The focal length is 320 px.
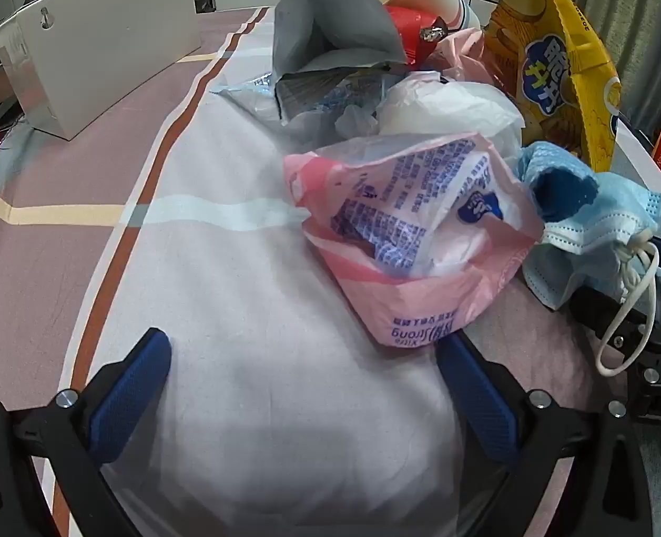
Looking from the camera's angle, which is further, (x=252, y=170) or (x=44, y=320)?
(x=252, y=170)

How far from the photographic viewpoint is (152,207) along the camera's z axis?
145 millimetres

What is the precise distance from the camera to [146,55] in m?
0.206

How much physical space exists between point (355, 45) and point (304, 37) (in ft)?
0.060

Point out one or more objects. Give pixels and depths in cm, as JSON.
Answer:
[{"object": "clothed bench", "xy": [221, 281], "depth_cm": 12.7}, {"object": "pink wrapper", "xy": [413, 239], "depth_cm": 9.5}]

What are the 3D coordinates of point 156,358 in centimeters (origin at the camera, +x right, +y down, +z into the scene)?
(-5.9, 3.2, 9.6)

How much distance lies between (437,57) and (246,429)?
0.205 m

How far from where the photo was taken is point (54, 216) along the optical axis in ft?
0.452

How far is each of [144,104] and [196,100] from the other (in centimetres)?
4.9

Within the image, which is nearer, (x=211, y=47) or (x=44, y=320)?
(x=44, y=320)

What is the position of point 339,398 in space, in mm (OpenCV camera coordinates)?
(4, 45, 106)

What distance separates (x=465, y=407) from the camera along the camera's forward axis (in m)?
0.092

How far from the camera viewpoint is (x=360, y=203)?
96 mm

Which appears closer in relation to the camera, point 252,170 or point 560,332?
point 560,332

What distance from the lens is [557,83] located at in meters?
0.106

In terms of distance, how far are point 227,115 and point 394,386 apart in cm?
18.7

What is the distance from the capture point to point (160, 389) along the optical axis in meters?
0.101

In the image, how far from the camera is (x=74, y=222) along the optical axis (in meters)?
0.137
